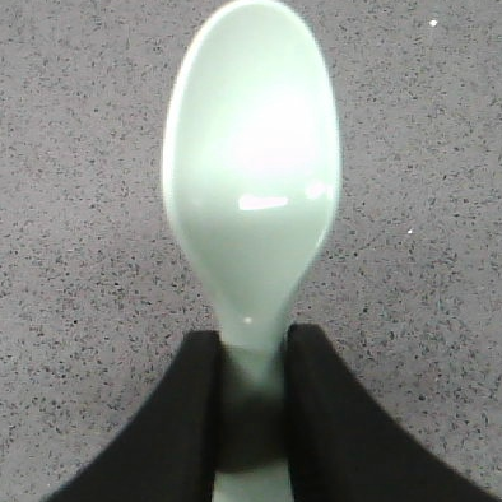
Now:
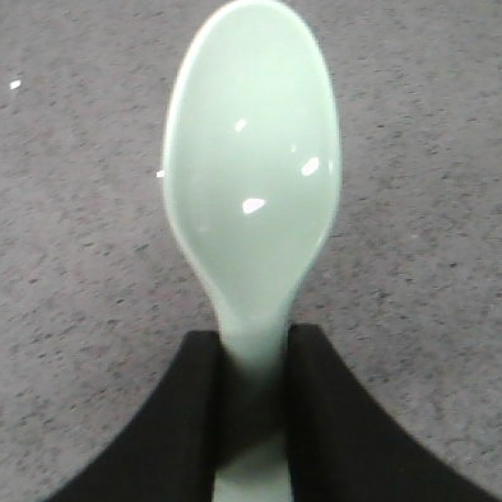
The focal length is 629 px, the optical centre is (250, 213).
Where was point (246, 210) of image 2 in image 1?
moved
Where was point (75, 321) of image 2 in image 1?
[489, 207]
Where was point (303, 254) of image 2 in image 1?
moved
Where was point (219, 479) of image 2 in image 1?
moved
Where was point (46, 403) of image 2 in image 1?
[451, 268]
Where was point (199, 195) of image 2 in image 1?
moved
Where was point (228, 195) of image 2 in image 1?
moved
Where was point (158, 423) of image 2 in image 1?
on the gripper
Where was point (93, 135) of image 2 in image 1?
out of view
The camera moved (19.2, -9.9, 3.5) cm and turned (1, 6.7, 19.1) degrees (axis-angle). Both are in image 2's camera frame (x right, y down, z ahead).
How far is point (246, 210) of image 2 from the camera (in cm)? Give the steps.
In image 1: it moved, so can't triangulate
Depth ≈ 11.9 cm
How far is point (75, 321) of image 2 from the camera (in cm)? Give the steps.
In image 1: (489, 207)
Lens distortion: small
Without the rotation = (489, 207) rotated by (-1, -6.7, -19.1) degrees = (397, 155)
Parallax in x = 397 - 75 = 322 px
Pixels from centre = 397 - 250 = 147 px
Depth = (focal length · move right - pixels from centre · move ahead) / parallax = (629 · 19.2 - 147 · 3.5) / 322 = (12076.8 - 514.5) / 322 = 11562.3 / 322 = 35.9 cm
